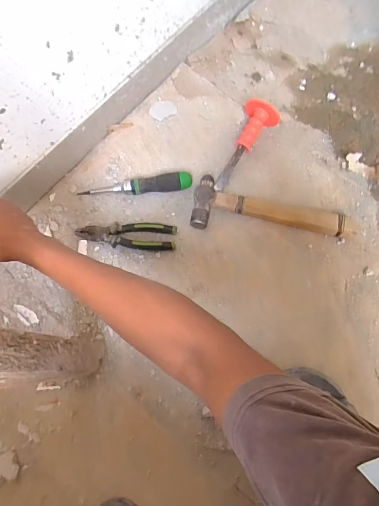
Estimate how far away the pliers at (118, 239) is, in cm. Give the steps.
Edges: (75, 235), (173, 242)
Actual size across the line of sight ~ 18.7 cm
Apparent size = sqrt((173 - 75)**2 + (242 - 235)**2) = 98 px
Focal length ~ 340 px
Depth = focal length * actual size / apparent size = 340 * 18.7 / 98 = 64.9 cm
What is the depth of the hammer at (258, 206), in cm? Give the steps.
Edges: (192, 207), (345, 216)
Actual size across the line of sight ~ 29.7 cm
Apparent size = sqrt((345 - 192)**2 + (216 - 207)**2) = 153 px
Depth = focal length * actual size / apparent size = 340 * 29.7 / 153 = 66.0 cm
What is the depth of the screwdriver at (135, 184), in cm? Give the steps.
Edges: (76, 194), (192, 179)
Actual size across the line of sight ~ 23.3 cm
Apparent size = sqrt((192 - 76)**2 + (194 - 179)**2) = 117 px
Depth = focal length * actual size / apparent size = 340 * 23.3 / 117 = 67.7 cm
